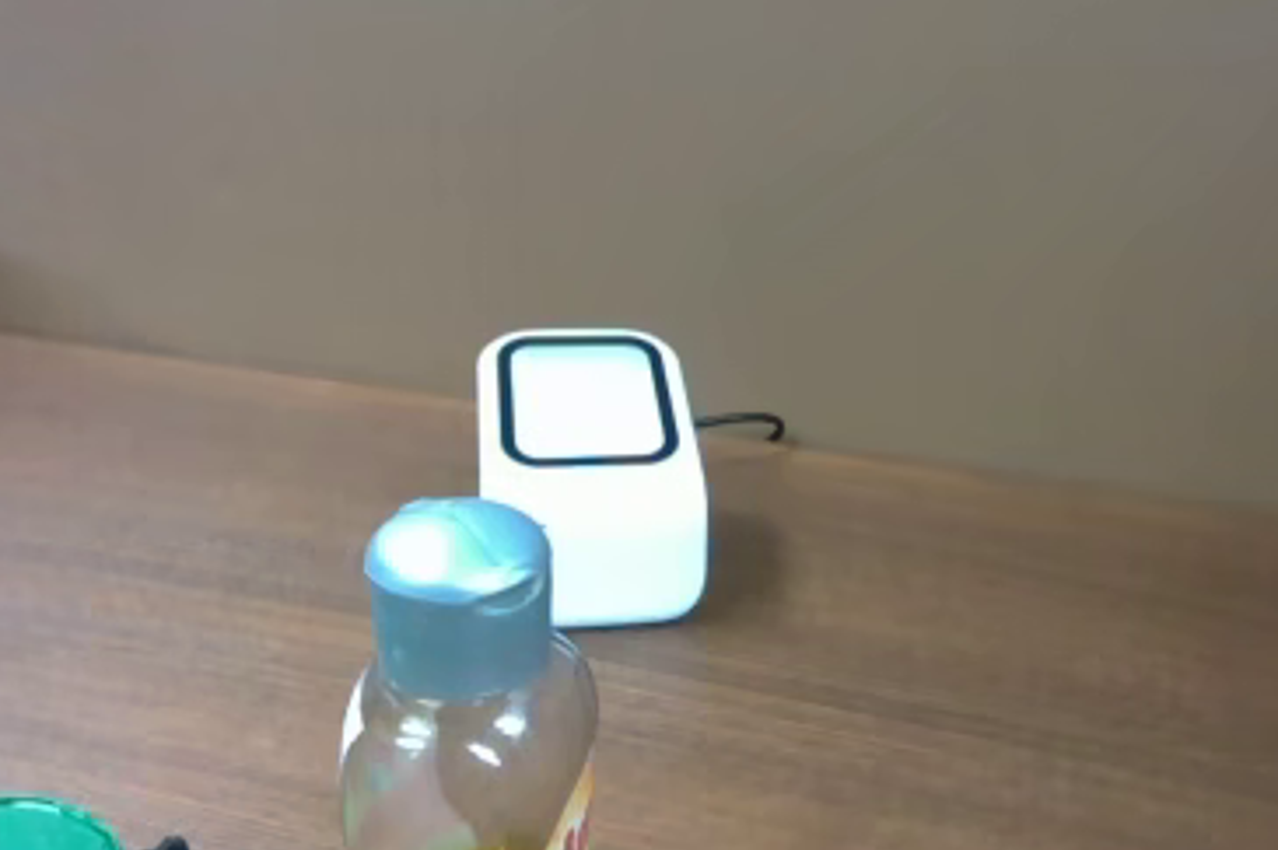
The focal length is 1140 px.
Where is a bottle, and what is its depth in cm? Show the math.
Location: (470, 701)
Edge pixels: (344, 816), (586, 811)
Apparent span = √((586 - 344)² + (816 - 811)²) = 242 px
Physical span ≈ 4.3 cm
Depth = focal length · physical span / apparent span = 1140 · 4.3 / 242 = 20.3 cm
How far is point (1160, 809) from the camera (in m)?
0.385
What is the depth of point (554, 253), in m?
0.630
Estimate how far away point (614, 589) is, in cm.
45.7
